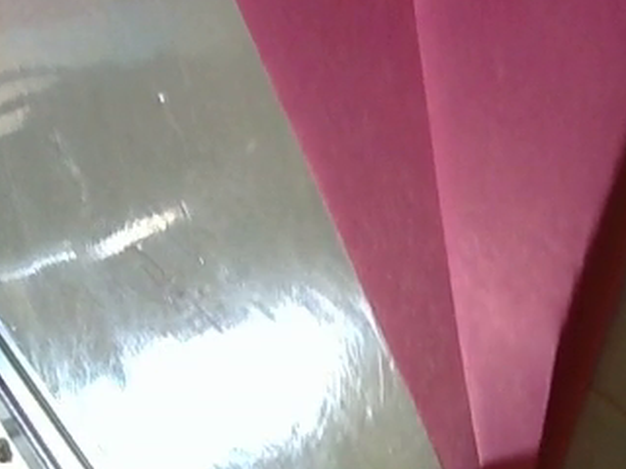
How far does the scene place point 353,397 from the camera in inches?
3.97

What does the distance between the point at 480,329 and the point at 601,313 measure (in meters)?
0.015

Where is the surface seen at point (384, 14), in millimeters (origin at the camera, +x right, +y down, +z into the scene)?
(7, -21, 73)

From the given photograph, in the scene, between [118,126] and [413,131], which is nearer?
[413,131]

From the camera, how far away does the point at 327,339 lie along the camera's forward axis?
0.102 metres

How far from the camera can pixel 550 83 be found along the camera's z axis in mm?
59

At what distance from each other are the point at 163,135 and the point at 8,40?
64 mm

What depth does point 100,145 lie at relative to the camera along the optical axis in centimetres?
14.4

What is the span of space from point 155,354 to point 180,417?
0.013 m

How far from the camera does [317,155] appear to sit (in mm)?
88

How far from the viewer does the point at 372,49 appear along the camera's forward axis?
7.5 cm

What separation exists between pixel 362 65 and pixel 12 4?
0.106 metres

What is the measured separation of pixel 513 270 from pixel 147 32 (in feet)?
0.233

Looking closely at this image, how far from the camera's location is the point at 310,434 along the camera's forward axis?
114mm

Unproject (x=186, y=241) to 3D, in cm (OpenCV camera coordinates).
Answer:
(-2.0, 0.1, 12.7)

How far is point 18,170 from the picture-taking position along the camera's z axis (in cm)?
19.2

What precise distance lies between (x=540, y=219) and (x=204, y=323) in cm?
8.0

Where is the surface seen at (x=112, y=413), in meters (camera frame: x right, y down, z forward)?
(-0.049, 0.044, 0.195)

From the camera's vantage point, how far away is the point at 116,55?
12.7 cm

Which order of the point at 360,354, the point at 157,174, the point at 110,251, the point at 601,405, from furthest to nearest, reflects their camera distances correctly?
the point at 110,251
the point at 157,174
the point at 360,354
the point at 601,405

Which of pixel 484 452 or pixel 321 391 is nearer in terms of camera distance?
pixel 484 452

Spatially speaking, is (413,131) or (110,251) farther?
(110,251)

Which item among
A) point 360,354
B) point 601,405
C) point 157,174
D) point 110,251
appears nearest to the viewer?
point 601,405
